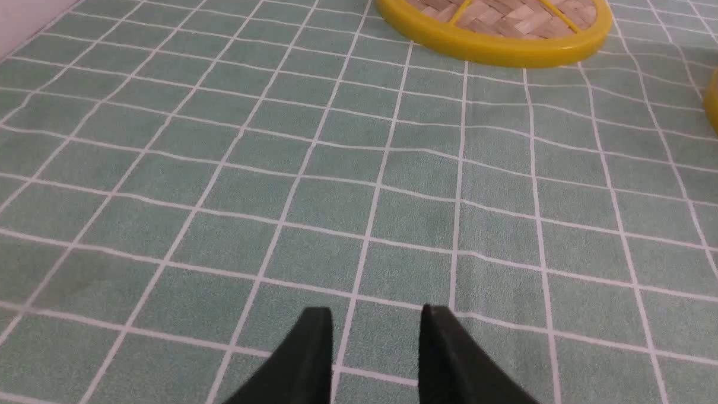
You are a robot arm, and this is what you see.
[INFO] farther target (pixel [245, 311], pixel [219, 138]): pixel [219, 138]
[INFO] farther target (pixel [705, 83], the checked tablecloth @ [330, 191]): pixel [705, 83]
[INFO] farther target (pixel [419, 261], pixel [216, 73]): pixel [216, 73]
[INFO] depth of pixel [261, 307]: 25.3 centimetres
[INFO] pixel [373, 239] depth from viewpoint: 28.9 centimetres
[INFO] distance the checked tablecloth @ [330, 191] to pixel [373, 239]: 4.4 centimetres
